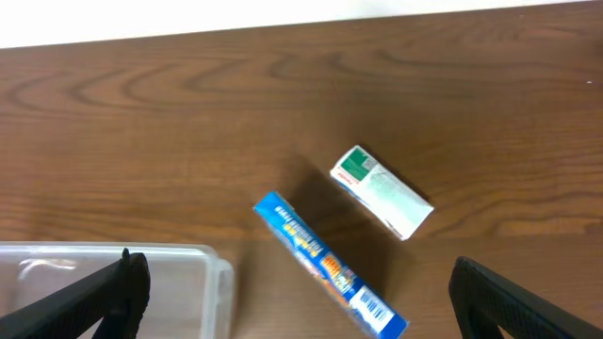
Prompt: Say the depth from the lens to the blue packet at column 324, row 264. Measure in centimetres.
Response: 27.2 centimetres

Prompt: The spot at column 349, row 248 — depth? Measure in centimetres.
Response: 37.3 centimetres

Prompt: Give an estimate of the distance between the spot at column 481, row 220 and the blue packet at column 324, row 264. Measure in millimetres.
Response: 221 millimetres

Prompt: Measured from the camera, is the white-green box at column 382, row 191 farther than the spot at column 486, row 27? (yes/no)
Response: No

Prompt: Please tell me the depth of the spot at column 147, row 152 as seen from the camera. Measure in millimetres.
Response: 448 millimetres

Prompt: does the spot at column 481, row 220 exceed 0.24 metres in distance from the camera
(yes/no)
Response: Yes

